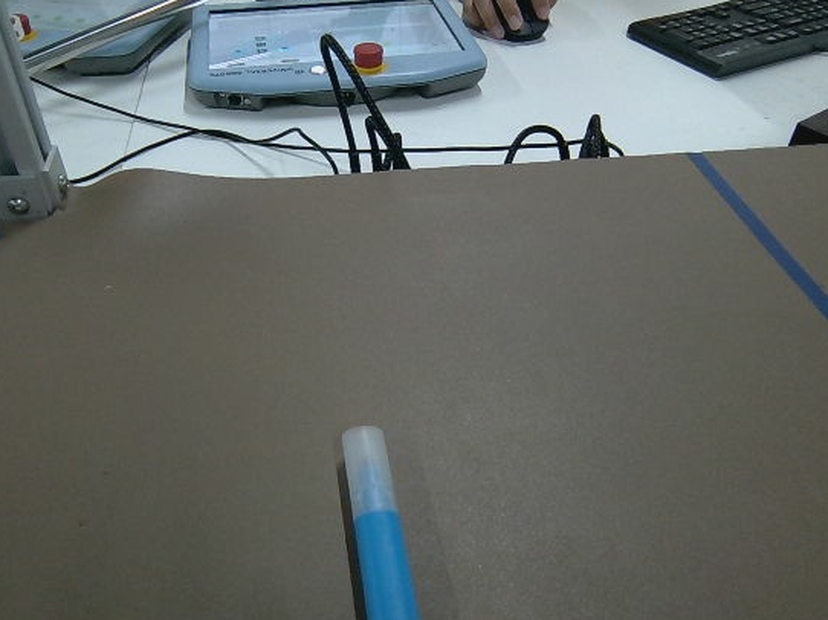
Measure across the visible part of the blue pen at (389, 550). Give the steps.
Physical span ≈ 1.5 cm
Edges: (359, 555), (406, 548)
Apparent span = √((406 - 359)² + (555 - 548)²) = 48 px
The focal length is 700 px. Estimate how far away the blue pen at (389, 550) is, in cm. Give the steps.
Distance = focal length · physical span / apparent span = 700 · 1.5 / 48 = 21.9 cm
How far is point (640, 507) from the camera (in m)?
0.25
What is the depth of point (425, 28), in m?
0.78
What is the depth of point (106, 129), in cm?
66.9
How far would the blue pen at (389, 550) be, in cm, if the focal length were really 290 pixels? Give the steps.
Distance = focal length · physical span / apparent span = 290 · 1.5 / 48 = 9.1 cm
